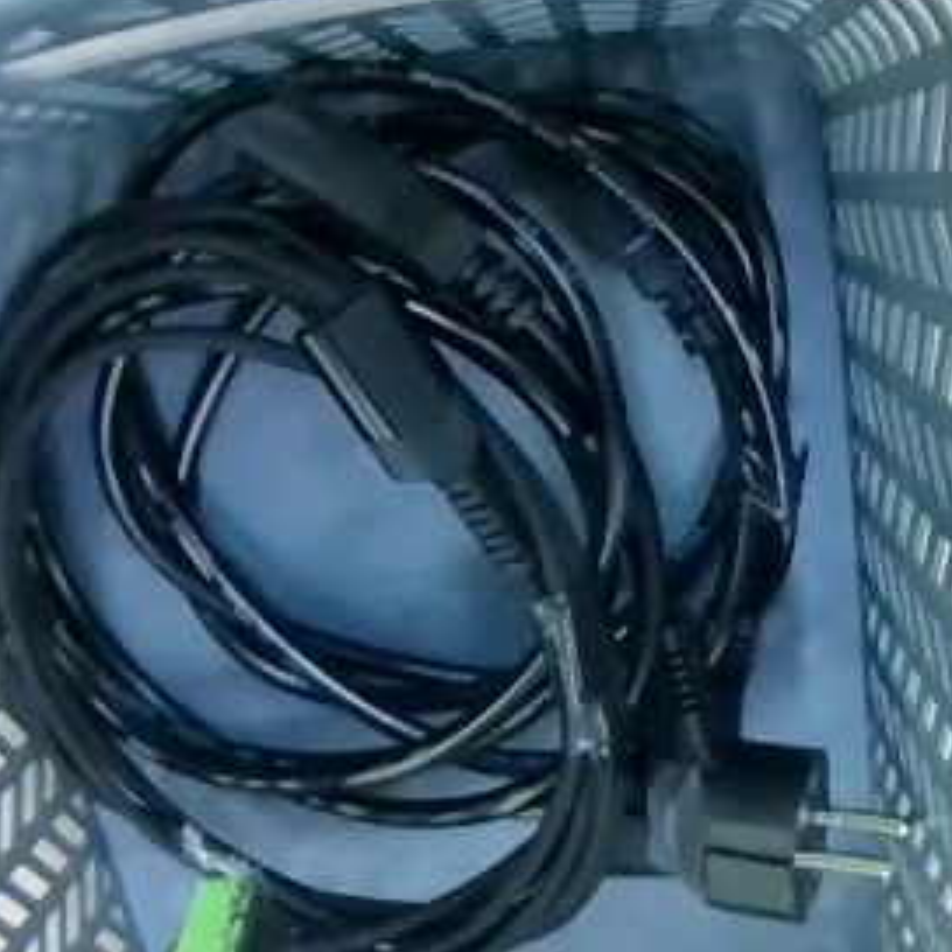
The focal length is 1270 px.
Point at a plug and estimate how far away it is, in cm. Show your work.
Pixel: (743, 817)
Opposite edges: (766, 913), (784, 746)
Size in the image = sqrt((784 - 766)**2 + (913 - 746)**2) = 168 px
Real size ~ 3.4 cm
Distance = focal length * real size / size in the image = 1270 * 3.4 / 168 = 25.7 cm
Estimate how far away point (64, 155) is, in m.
0.26
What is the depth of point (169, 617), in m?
0.30
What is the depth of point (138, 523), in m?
0.28
